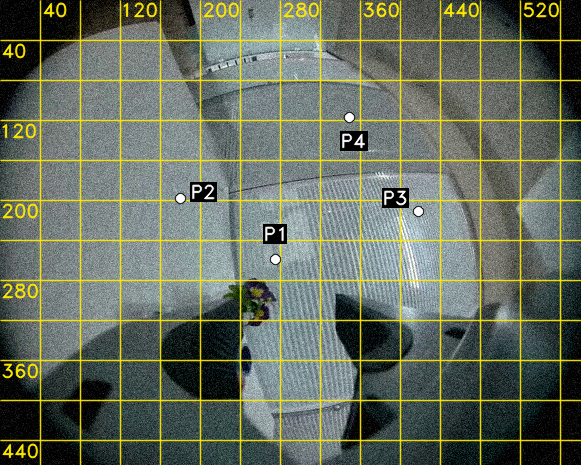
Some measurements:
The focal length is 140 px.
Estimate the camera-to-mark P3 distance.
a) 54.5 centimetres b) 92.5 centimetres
a
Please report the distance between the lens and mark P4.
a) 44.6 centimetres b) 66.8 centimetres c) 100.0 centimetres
b
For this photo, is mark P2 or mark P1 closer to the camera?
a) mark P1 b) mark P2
b
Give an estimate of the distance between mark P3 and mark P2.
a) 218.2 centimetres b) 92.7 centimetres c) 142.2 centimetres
b
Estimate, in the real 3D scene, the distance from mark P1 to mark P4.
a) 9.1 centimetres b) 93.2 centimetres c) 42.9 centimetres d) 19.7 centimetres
b
